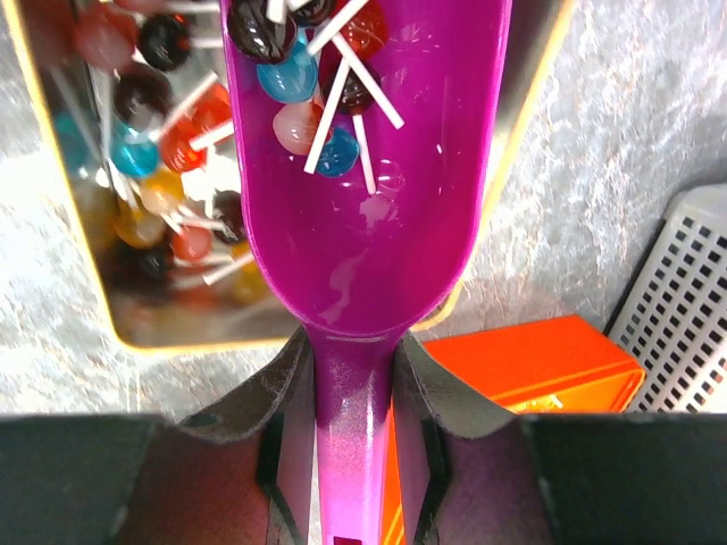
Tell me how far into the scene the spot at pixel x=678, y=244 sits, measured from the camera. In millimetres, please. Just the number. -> 301
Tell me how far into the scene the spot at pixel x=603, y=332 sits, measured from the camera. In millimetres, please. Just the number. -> 377
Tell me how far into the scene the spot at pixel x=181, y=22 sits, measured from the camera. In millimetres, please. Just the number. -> 136
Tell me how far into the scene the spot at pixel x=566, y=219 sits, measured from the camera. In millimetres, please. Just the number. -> 273
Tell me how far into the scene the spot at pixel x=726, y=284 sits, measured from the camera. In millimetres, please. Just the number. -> 269
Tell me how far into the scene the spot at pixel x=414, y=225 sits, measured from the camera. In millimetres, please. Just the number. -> 124
